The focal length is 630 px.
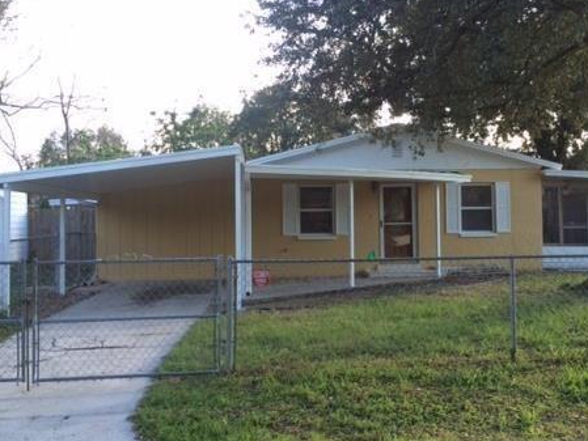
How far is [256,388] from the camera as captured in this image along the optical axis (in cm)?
561

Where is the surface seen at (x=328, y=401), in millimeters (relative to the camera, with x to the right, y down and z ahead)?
(281, 1461, 5170)

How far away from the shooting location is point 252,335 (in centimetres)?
763

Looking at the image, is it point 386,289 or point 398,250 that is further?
point 398,250

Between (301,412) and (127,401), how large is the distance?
1582 millimetres

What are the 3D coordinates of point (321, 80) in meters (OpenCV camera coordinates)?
(0.48, -2.42, 10.81)

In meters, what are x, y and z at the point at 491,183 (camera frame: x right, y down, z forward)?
(4.65, -0.86, 14.50)

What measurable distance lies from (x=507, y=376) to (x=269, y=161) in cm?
927

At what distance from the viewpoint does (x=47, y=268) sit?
16017 mm

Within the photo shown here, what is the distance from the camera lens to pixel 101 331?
8846mm

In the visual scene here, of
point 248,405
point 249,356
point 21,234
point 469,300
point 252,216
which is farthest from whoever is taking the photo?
point 21,234

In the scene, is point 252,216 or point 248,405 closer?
point 248,405

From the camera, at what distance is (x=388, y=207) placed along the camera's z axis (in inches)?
571

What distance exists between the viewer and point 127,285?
13750 millimetres

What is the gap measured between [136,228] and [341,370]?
31.3 ft

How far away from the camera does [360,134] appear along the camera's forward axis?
1435cm

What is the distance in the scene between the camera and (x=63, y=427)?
5.00 meters

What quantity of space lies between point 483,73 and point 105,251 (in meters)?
9.19

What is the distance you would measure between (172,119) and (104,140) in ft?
18.5

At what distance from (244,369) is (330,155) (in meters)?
9.16

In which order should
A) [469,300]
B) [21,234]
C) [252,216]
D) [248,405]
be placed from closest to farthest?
[248,405]
[469,300]
[252,216]
[21,234]

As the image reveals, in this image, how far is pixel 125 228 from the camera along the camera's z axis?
14.5 m

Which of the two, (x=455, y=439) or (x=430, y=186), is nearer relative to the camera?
(x=455, y=439)
